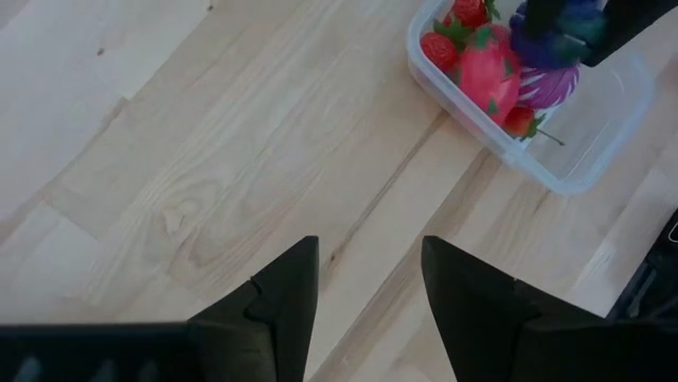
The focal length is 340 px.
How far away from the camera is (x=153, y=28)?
0.251 m

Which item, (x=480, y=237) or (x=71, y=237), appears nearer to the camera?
(x=71, y=237)

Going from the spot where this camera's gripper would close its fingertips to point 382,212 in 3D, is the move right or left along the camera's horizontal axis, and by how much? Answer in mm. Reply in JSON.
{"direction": "right", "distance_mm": 23}

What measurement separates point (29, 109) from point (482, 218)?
0.349 metres

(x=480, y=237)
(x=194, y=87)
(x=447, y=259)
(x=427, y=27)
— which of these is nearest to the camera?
(x=447, y=259)

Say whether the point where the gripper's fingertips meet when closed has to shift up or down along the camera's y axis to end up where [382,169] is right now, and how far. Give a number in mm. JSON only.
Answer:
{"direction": "up", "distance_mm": 39}

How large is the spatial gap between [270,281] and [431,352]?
24.6cm

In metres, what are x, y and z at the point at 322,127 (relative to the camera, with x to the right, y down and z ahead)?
(-0.015, -0.052, 0.268)

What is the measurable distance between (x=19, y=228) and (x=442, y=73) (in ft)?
1.015

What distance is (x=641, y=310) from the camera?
0.998 feet

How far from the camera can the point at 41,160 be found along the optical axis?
0.238 m

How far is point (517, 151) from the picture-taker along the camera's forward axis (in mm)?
236

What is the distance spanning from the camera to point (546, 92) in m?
0.250

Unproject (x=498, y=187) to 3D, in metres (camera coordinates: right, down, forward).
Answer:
(0.132, -0.006, 0.288)

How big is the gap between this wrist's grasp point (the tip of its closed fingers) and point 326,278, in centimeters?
16.4

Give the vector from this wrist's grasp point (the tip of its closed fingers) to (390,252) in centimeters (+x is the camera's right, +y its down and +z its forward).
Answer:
(2.8, 2.7, 16.4)

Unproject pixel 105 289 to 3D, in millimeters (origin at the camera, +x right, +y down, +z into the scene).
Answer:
(-169, 67, 242)

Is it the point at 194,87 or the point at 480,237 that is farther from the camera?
the point at 480,237

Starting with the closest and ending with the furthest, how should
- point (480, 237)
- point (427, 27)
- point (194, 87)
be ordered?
point (427, 27)
point (194, 87)
point (480, 237)

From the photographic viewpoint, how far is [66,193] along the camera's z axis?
0.240 metres

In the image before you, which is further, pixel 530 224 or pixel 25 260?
pixel 530 224

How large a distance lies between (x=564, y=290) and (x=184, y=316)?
1.020ft

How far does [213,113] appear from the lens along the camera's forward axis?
0.256 meters

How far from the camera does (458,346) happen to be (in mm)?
81

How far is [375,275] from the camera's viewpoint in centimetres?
27.1

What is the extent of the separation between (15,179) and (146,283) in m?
0.114

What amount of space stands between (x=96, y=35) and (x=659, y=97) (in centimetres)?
47.8
